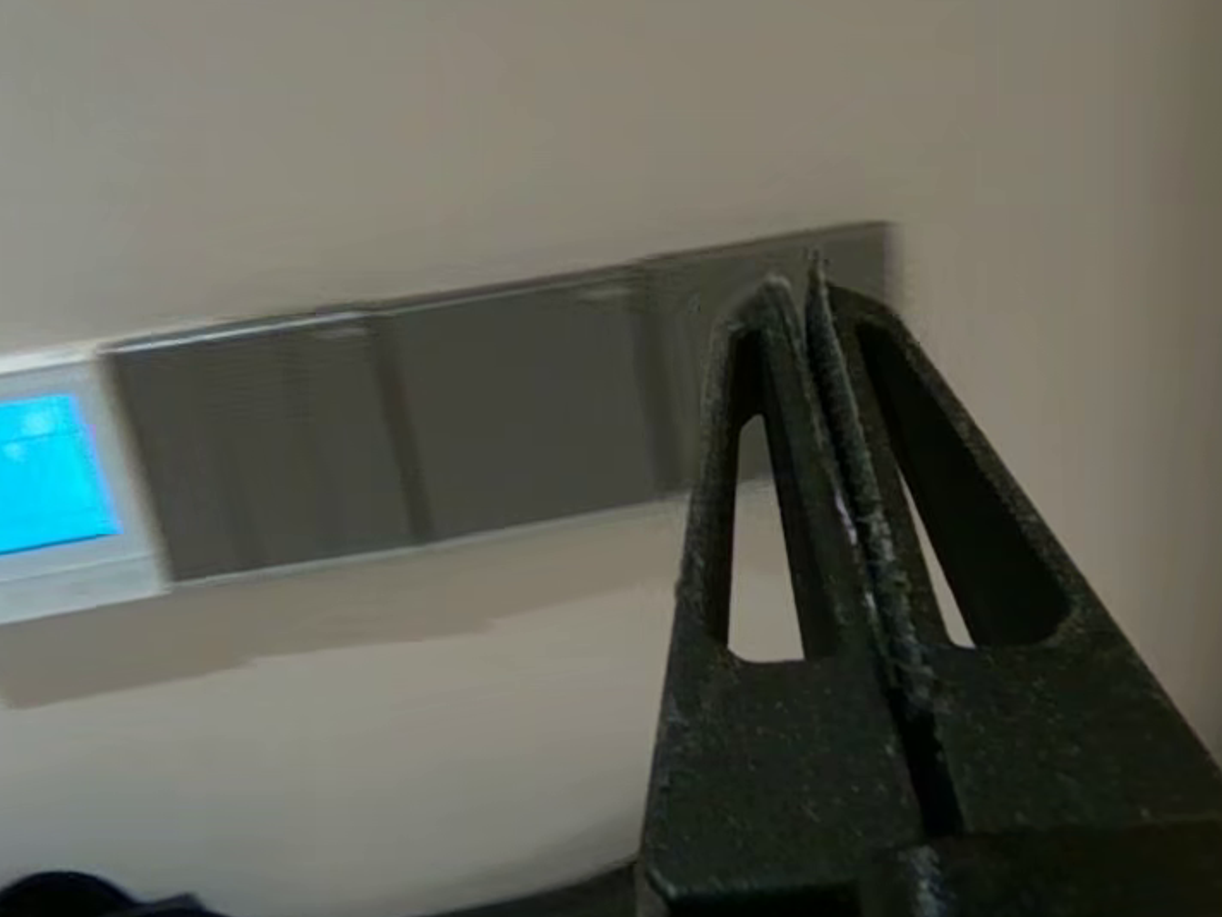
Width-wise, the dark grey switch plate near 534,437 comes in at 8 cm.
